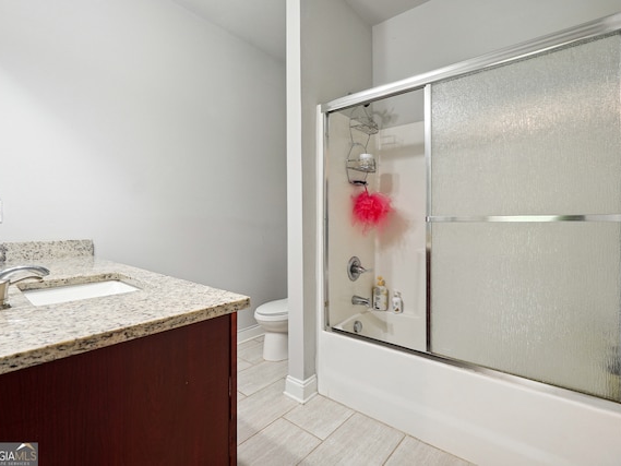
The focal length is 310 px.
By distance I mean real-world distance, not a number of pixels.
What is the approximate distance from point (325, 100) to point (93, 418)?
74.9 inches

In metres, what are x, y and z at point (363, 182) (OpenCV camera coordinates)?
(0.39, -0.36, 2.24)

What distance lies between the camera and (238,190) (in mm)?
2649

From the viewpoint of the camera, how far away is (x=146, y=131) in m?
2.08

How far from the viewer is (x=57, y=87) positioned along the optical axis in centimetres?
172

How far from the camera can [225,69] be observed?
2.52 m

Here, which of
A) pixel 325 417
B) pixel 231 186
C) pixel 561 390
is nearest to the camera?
pixel 561 390

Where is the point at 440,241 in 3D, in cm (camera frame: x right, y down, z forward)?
(67, 4, 157)

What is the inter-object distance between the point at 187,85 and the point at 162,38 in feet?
1.03

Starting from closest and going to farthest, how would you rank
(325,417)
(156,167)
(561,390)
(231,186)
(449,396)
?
(561,390)
(449,396)
(325,417)
(156,167)
(231,186)

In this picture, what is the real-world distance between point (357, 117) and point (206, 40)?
4.38 feet

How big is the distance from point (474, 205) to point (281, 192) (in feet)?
6.28

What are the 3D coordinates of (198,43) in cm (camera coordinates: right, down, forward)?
(-84, -142, 234)

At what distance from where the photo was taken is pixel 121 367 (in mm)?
655

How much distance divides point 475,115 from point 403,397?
4.69 feet

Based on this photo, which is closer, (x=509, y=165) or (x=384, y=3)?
(x=509, y=165)

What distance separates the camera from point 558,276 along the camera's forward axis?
1.28 meters

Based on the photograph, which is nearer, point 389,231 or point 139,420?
point 139,420

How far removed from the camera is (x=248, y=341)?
2695 millimetres

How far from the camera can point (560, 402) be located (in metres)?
1.15

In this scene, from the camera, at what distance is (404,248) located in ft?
7.51

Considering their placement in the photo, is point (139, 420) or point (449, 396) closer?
point (139, 420)

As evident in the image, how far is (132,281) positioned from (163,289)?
334 mm
